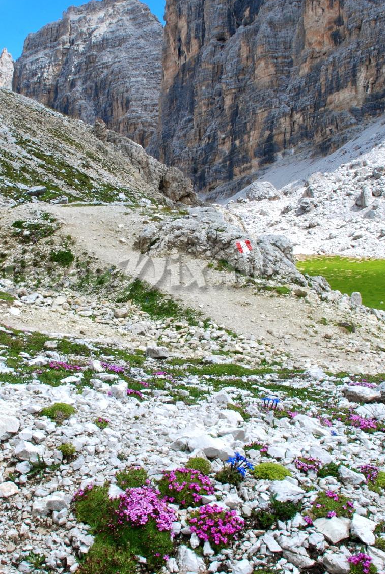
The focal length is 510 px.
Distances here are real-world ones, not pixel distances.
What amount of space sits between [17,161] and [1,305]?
4287 centimetres

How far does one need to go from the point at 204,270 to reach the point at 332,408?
1594 centimetres

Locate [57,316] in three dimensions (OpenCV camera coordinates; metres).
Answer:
(-6.45, 1.42, 23.73)

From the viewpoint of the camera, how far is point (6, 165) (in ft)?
192

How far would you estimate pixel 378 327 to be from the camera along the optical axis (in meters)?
28.3

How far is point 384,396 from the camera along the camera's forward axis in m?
15.8

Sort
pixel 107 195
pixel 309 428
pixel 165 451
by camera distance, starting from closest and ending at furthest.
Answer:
1. pixel 165 451
2. pixel 309 428
3. pixel 107 195

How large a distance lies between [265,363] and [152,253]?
1198cm

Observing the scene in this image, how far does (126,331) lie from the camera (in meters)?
23.4

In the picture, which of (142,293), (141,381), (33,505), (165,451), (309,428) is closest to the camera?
(33,505)

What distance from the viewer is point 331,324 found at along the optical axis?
26661 mm

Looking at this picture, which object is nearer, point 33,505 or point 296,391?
point 33,505

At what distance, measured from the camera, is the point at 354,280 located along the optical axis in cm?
5369

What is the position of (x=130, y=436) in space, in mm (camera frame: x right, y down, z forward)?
(-1348, 3176, 10843)

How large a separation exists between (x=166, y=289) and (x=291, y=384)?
1106cm

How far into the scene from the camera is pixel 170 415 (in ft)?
41.1

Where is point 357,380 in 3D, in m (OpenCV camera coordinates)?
(5.92, 3.36, 19.39)

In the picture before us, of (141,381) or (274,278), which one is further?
(274,278)

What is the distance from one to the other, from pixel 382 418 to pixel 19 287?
67.5 feet

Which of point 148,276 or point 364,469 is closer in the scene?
point 364,469

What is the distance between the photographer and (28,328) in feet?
67.8

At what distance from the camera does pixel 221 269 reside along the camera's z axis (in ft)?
97.9

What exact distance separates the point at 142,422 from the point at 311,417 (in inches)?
176
